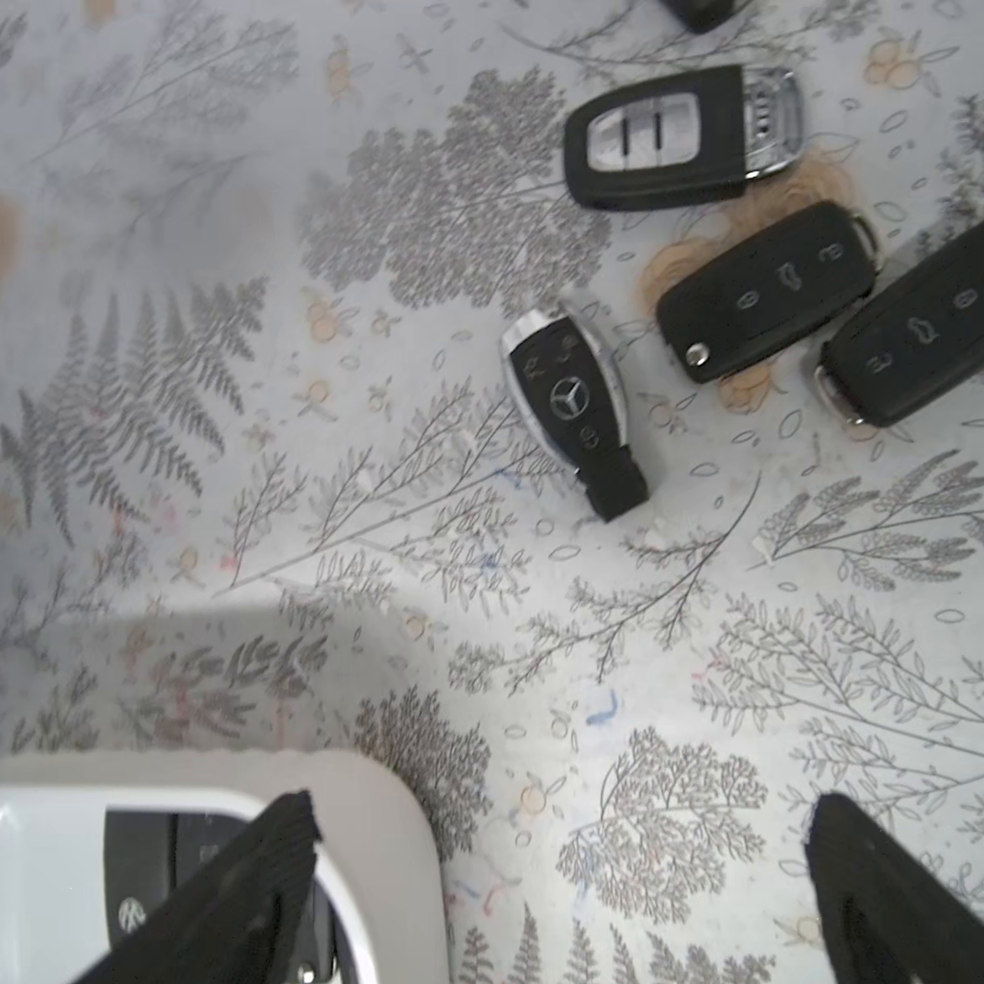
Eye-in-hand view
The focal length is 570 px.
In the gripper frame, the vertical correction needed to align with the silver-faced fob @ column 677, row 135 is 0.11 m up.
In the pointing direction, the distance still to close between the jaws and the silver-faced fob @ column 677, row 135 is 0.16 m.
Laterally, the silver-faced fob @ column 677, row 135 lies away from the gripper tips by 0.04 m to the right.
